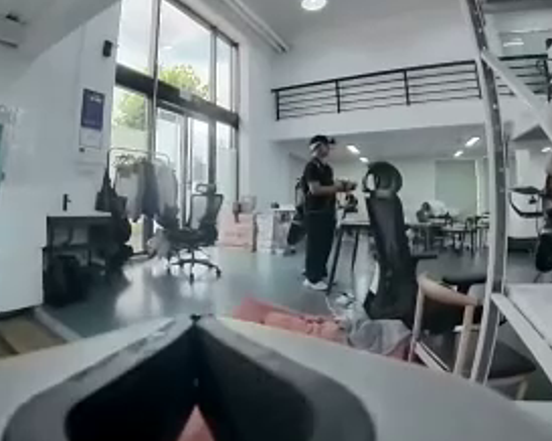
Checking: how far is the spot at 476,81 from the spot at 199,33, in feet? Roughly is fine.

19 feet

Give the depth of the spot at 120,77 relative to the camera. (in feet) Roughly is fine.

11 feet

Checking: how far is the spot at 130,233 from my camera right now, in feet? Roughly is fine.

11 feet

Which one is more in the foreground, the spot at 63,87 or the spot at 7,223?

the spot at 7,223

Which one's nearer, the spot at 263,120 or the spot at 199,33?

the spot at 199,33

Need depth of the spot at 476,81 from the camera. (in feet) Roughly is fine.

19 feet

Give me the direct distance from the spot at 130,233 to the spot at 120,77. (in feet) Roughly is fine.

7 feet

